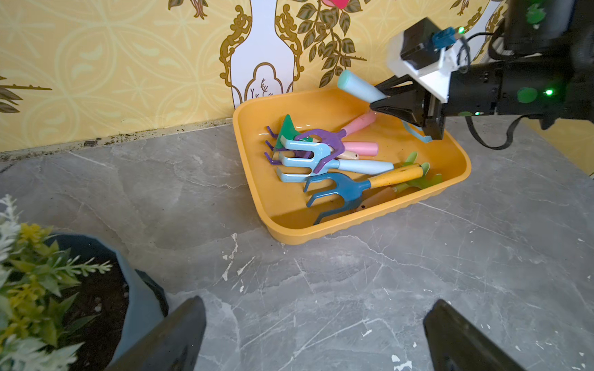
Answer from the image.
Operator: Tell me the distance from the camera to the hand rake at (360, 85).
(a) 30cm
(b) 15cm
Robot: a
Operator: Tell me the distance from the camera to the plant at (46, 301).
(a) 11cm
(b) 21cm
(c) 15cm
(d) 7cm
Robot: c
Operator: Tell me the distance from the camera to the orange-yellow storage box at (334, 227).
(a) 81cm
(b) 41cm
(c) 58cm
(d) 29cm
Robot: d
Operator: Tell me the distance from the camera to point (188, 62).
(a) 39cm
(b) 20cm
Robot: a
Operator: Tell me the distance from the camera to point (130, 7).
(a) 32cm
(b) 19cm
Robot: a
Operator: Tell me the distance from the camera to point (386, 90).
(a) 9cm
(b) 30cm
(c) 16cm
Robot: b
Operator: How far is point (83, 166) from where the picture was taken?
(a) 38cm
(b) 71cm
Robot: a
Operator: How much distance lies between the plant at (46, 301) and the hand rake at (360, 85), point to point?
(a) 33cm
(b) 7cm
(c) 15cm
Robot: a
